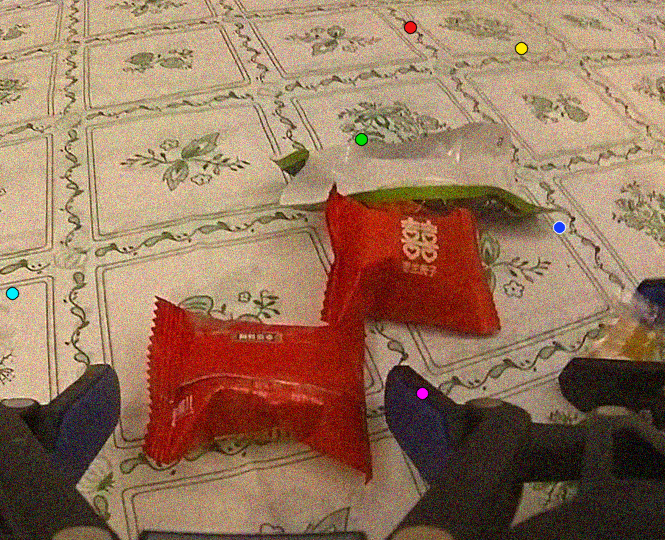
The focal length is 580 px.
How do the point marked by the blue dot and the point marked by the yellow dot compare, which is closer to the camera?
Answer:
the point marked by the blue dot
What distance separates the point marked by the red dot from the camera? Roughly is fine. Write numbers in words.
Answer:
three hundred thirty-seven millimetres
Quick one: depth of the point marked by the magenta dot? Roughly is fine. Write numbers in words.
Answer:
one hundred thirty millimetres
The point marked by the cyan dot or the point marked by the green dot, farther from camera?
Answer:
the point marked by the green dot
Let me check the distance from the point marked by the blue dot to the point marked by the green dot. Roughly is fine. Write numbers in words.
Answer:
ninety-eight millimetres
